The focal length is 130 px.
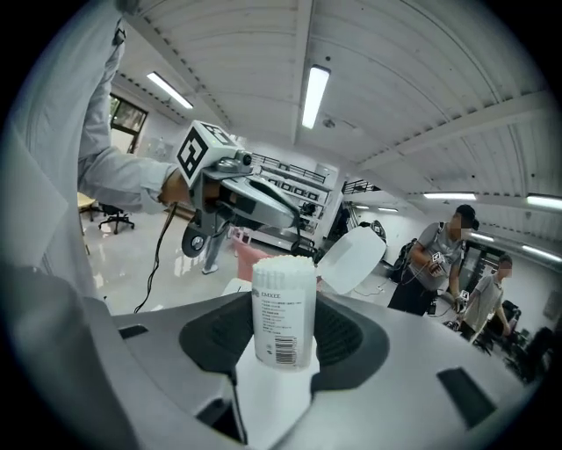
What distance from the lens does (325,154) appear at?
3389 mm

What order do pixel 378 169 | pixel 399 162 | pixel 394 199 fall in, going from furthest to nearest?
pixel 394 199 > pixel 378 169 > pixel 399 162

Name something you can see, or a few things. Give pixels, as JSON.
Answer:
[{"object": "cotton swab container", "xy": [283, 310]}]

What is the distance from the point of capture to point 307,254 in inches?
91.36

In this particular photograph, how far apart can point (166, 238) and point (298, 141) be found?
3.985 m

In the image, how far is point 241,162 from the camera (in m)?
0.188

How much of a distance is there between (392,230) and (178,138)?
30.914 feet

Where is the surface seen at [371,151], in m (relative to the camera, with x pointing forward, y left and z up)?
(2.499, -2.011, 1.722)

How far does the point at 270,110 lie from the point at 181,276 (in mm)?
3473

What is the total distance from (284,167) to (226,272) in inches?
103.40

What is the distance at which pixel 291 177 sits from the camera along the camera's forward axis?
3.132 m

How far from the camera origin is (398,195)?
3.459 m

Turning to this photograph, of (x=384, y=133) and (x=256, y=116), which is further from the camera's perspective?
(x=256, y=116)

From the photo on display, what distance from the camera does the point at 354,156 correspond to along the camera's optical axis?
3.019m

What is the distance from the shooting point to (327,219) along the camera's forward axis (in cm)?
360.4

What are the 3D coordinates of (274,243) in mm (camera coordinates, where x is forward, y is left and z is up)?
(3287, 210, -420)

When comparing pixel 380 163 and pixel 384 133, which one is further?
pixel 380 163

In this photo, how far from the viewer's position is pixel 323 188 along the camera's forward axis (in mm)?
3208
